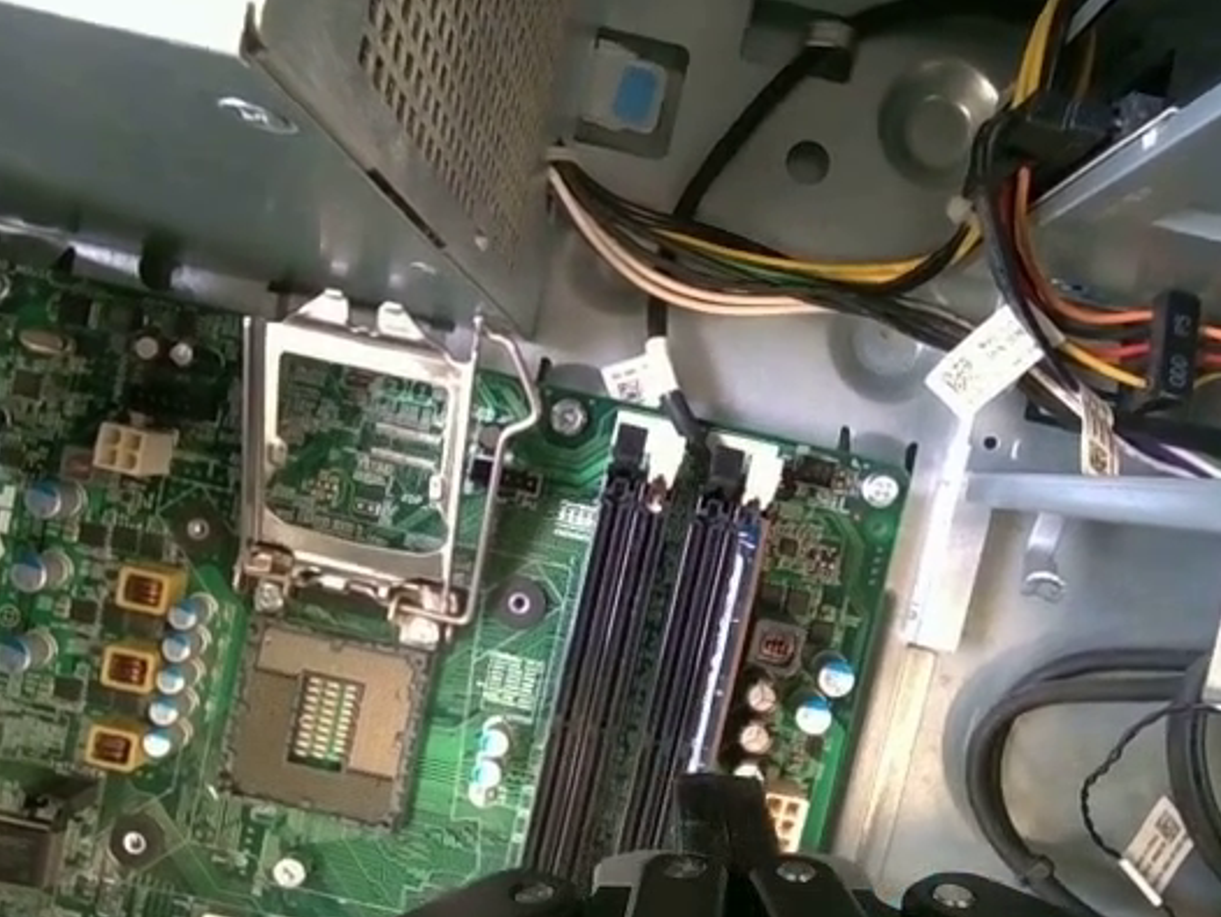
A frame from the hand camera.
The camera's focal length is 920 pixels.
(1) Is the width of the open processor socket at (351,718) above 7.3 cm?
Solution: no
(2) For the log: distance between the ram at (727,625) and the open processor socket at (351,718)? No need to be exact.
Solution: 9 cm
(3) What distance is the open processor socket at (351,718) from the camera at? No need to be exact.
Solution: 21 cm
